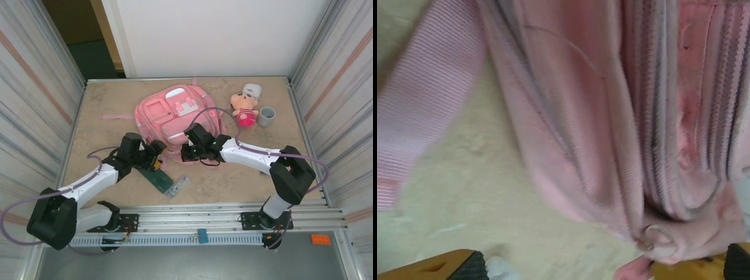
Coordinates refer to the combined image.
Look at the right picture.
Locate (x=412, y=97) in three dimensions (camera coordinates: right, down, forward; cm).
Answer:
(-5.5, -1.6, 13.5)

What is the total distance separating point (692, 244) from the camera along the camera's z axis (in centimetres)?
12.4

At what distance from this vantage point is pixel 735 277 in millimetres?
84

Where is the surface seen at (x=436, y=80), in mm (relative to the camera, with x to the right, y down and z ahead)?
(-48, -23, 138)

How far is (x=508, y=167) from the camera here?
189 millimetres

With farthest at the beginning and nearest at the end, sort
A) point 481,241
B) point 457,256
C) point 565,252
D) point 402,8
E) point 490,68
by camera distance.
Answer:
point 565,252
point 481,241
point 490,68
point 402,8
point 457,256

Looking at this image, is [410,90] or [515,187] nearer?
[410,90]

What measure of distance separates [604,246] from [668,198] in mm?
230

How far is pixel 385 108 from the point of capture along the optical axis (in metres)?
0.129

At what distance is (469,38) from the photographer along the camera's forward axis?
140 millimetres

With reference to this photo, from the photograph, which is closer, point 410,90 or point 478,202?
point 410,90

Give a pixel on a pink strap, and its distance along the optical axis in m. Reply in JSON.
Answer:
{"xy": [416, 119], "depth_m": 0.140}

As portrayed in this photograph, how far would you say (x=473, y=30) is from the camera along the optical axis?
14.0 cm

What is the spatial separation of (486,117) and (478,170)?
2.8 centimetres

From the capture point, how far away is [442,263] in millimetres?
85

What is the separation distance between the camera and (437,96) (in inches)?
5.58

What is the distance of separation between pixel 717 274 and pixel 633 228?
0.126 feet

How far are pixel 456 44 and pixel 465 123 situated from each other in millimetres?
35
